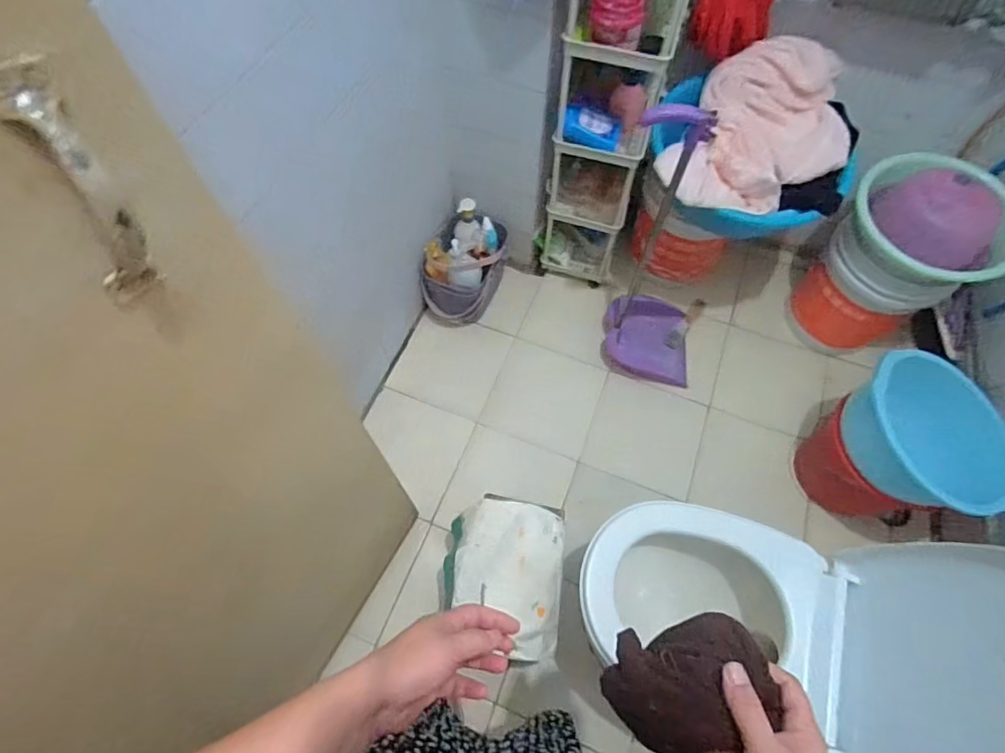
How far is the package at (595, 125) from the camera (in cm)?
114.2
